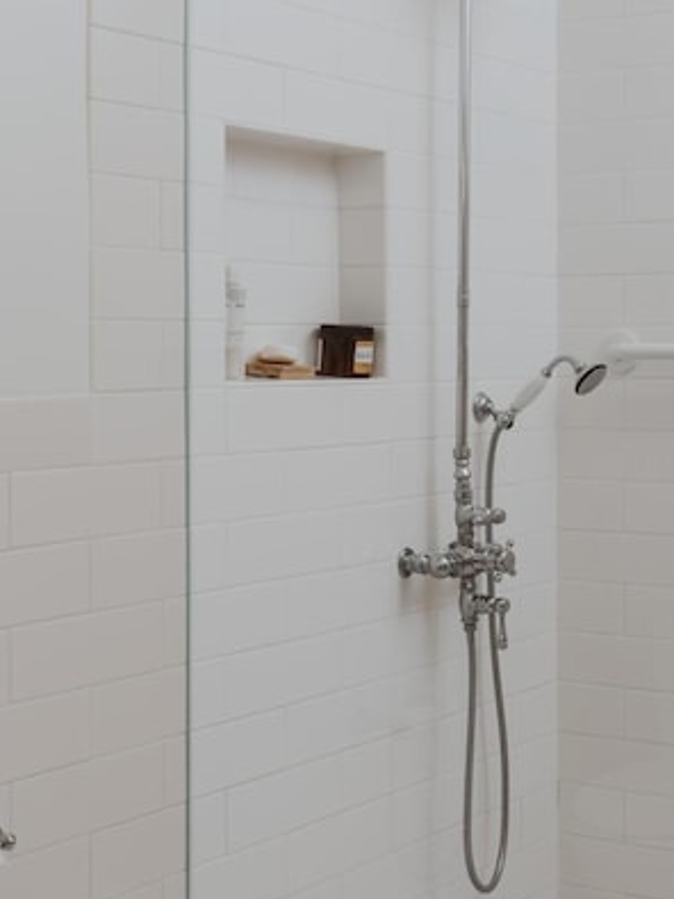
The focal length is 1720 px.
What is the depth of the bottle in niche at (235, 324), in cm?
245.7
